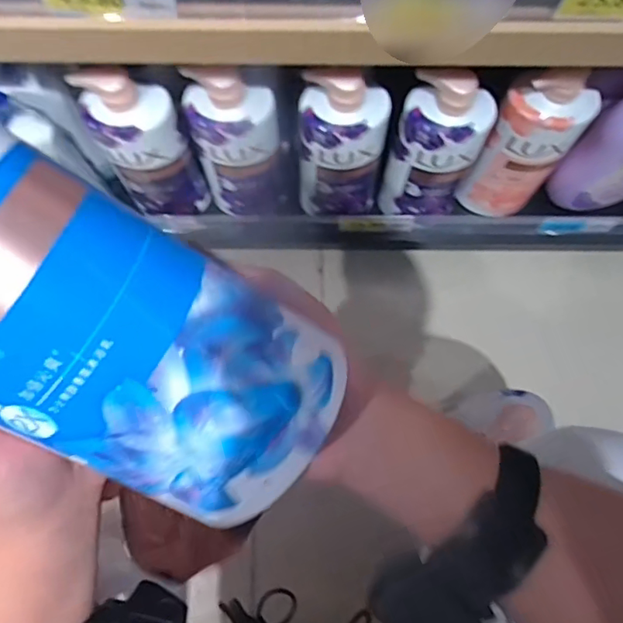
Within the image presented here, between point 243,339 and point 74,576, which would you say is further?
point 74,576

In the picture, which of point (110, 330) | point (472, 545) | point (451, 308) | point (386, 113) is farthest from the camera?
point (451, 308)

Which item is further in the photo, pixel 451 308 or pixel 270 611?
pixel 451 308

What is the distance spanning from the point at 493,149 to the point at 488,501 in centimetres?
46.5

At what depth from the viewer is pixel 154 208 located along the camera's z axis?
0.704 meters

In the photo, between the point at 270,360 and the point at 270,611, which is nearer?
the point at 270,360

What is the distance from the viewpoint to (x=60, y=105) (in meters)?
0.597

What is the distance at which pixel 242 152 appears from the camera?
0.580 metres

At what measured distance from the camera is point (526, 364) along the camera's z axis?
0.978 meters

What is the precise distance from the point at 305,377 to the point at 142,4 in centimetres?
34.3

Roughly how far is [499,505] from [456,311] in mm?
699

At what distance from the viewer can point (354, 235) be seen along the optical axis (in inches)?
29.39

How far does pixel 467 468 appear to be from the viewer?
27.0 cm

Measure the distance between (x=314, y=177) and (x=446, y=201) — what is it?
7.32 inches

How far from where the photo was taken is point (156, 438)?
186 millimetres

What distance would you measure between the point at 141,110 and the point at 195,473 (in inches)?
17.77

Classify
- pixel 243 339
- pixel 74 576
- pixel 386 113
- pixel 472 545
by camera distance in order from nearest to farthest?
1. pixel 243 339
2. pixel 74 576
3. pixel 472 545
4. pixel 386 113

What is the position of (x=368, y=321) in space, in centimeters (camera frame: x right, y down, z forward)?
(8.4, 1.5, 79.8)

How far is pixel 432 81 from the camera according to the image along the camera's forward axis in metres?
0.515

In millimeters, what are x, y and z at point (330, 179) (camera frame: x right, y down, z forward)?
(22, -155, 636)

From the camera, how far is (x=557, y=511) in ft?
0.863

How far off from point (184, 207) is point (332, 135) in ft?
0.839

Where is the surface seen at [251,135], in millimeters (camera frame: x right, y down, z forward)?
(-62, -182, 561)
